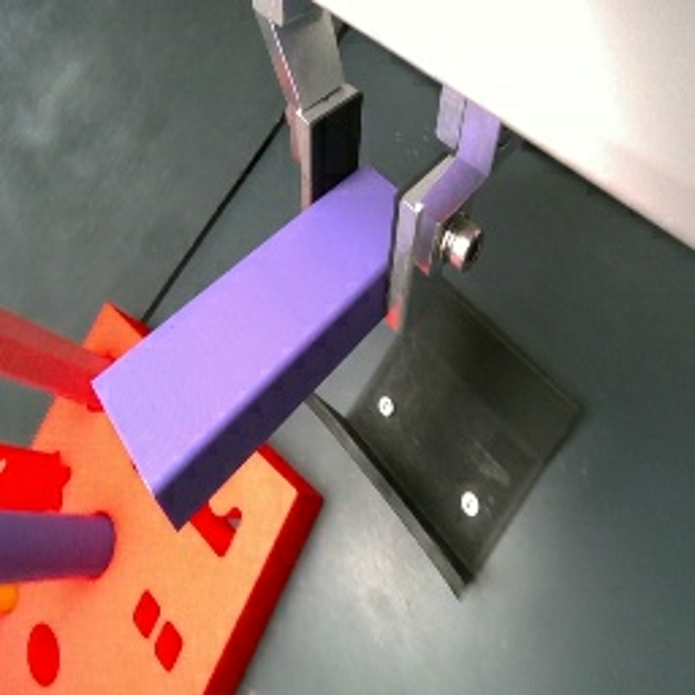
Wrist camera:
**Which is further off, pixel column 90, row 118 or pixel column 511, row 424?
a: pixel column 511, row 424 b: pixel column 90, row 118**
b

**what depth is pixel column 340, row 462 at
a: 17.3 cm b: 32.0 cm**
b

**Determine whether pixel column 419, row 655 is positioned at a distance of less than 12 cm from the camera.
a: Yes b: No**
b

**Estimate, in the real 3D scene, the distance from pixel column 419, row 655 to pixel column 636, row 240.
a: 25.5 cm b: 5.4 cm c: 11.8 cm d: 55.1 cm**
a

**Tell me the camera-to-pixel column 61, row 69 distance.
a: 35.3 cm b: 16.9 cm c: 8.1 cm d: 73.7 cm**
a

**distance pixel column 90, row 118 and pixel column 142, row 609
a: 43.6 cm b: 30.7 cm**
b

